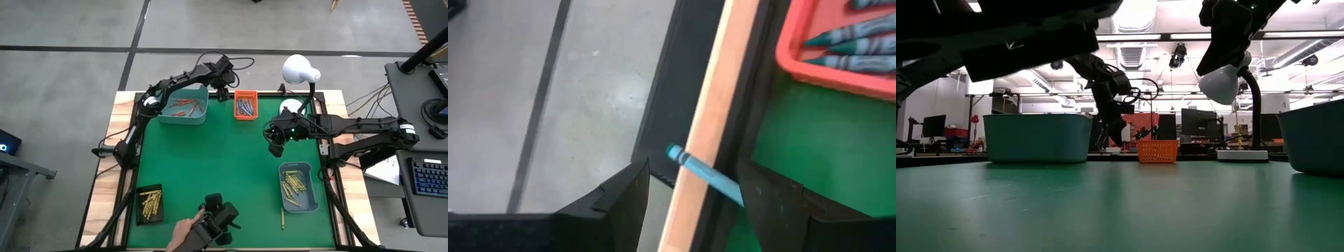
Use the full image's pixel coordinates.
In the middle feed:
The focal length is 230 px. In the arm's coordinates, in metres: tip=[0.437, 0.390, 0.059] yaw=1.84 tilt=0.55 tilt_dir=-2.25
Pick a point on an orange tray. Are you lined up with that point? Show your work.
Orange tray: at (812, 66)
Going straight down, the gripper lands at: (706, 164)
Error right in the picture ≈ 0.051 m
Error up in the picture ≈ 0.041 m
Picture right, in the arm's axes = (cos(yaw), sin(yaw)) = (cos(1.84), sin(1.84)) = (-0.266, 0.964)
Picture up, in the arm's axes = (-sin(yaw), cos(yaw)) = (-0.964, -0.266)
Move = error right × picture right + error up × picture up = 0.051 × (-0.266, 0.964) + 0.041 × (-0.964, -0.266) = (-0.053, 0.038) m
Target = tip + move = (0.437, 0.390) + (-0.053, 0.038) = (0.384, 0.428) m
Length of the move = √((-0.053)² + 0.038²) = 0.065 m
Lined up (within 0.02 m)? 0.065 ≥ 0.02, so no
